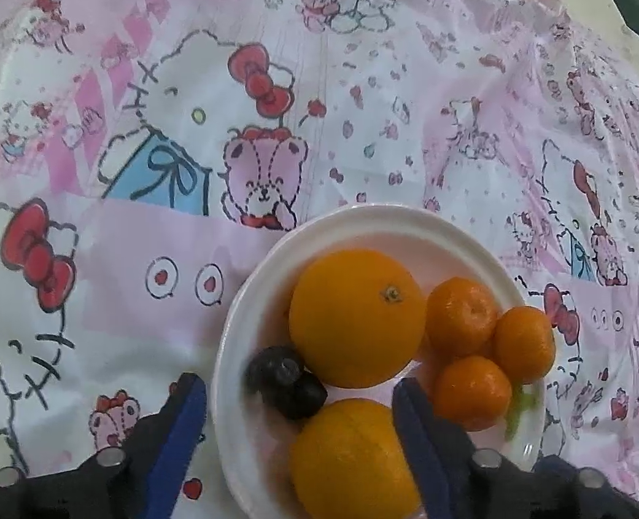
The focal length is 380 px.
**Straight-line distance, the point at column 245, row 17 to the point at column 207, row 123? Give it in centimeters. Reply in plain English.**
The point at column 207, row 123 lies at a distance from the point at column 245, row 17 of about 10.7 cm.

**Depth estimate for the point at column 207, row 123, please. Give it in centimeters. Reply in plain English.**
The estimated depth of the point at column 207, row 123 from the camera is 18.6 cm.

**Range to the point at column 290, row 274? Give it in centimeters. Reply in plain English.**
The camera is separated from the point at column 290, row 274 by 16.9 cm.

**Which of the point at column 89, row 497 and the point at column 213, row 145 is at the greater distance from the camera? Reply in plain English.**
Comparing the point at column 89, row 497 with the point at column 213, row 145, the object at greater depth is the point at column 213, row 145.

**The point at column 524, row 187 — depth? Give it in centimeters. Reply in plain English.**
The point at column 524, row 187 is at a depth of 27.1 cm.

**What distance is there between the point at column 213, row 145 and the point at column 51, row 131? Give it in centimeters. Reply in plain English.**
A straight line from the point at column 213, row 145 to the point at column 51, row 131 would be 8.5 cm long.

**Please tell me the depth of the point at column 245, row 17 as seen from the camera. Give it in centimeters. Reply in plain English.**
The distance from the camera to the point at column 245, row 17 is 22.5 cm.

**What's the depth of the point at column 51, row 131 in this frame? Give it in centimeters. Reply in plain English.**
The point at column 51, row 131 is at a depth of 14.0 cm.

